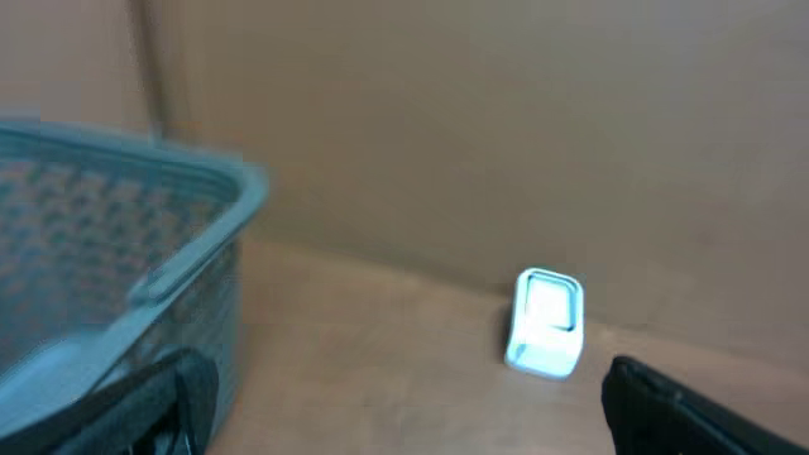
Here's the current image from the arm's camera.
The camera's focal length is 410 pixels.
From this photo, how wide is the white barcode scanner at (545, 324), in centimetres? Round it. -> I'd estimate 10 cm.
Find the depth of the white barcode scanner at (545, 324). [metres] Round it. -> 0.55 m.
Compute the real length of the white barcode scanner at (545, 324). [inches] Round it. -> That's around 6 in.
